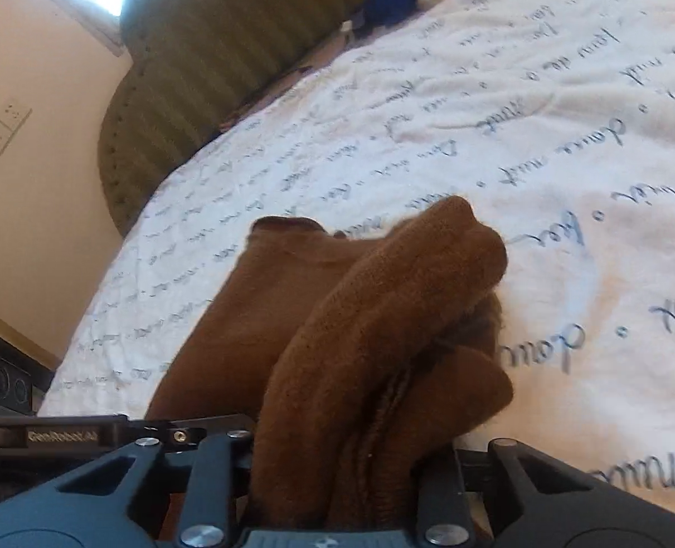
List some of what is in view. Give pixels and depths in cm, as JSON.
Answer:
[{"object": "olive ribbed headboard", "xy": [221, 37], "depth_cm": 105.7}, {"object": "quilt", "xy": [611, 165], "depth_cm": 19.1}]

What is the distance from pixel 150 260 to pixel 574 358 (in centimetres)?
57.6

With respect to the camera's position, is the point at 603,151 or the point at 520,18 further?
the point at 520,18

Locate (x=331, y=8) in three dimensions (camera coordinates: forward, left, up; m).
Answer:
(1.170, 0.014, 0.882)

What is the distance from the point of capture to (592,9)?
27.8 centimetres

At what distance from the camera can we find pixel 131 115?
40.40 inches

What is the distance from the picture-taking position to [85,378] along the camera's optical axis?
49.2cm

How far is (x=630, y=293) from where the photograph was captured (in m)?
0.148

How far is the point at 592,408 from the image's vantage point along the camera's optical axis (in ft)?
0.435

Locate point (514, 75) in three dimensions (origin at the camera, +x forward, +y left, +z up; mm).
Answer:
(307, -152, 175)

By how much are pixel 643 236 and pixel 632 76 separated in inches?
5.45

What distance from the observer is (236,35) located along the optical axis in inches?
42.37

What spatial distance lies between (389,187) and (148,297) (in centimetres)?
35.8

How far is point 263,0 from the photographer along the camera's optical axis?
1.070 metres

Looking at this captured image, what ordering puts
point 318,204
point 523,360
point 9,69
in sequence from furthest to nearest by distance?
point 9,69 → point 318,204 → point 523,360

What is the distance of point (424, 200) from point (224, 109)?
1.032m

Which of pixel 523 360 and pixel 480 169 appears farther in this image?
pixel 480 169

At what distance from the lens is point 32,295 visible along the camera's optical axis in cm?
99.9
